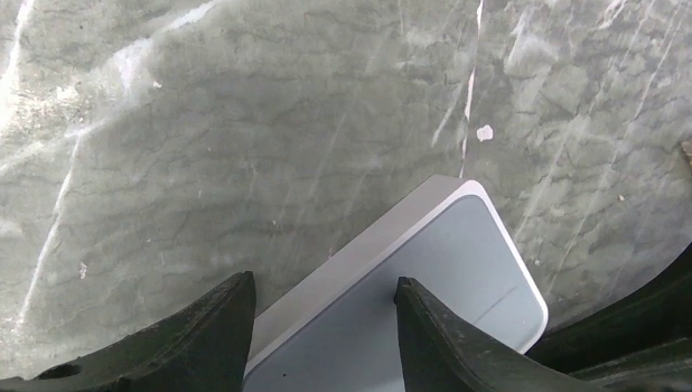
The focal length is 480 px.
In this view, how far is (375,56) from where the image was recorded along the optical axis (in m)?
0.162

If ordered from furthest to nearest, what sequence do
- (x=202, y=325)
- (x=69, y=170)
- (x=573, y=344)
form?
(x=573, y=344) → (x=69, y=170) → (x=202, y=325)

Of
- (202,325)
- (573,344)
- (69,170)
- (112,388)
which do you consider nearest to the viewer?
(112,388)

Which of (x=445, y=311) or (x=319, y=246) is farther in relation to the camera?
(x=319, y=246)

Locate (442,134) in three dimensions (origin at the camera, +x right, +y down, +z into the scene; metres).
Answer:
(0.035, -0.022, 0.175)

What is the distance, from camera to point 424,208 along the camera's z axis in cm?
15.6

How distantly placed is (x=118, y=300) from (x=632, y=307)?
0.186 metres

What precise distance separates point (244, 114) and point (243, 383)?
80 millimetres

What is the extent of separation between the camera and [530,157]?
0.191 m

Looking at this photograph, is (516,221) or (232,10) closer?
(232,10)

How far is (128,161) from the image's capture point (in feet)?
0.456

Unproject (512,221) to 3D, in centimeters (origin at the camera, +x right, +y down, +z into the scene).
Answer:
(6.6, 1.0, 19.2)

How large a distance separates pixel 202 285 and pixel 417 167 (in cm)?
8.3

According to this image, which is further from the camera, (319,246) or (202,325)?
(319,246)

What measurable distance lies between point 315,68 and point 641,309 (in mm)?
153

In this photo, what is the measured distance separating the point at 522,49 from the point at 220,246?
0.428ft

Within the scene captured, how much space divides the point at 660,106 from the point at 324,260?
165mm

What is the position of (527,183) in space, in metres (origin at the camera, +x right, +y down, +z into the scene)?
(0.072, -0.005, 0.192)

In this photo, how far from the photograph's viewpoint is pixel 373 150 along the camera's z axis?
0.166m

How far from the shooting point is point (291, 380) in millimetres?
140

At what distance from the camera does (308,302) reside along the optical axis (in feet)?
0.483

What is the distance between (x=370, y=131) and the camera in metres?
0.165

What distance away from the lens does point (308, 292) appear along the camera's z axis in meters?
0.153
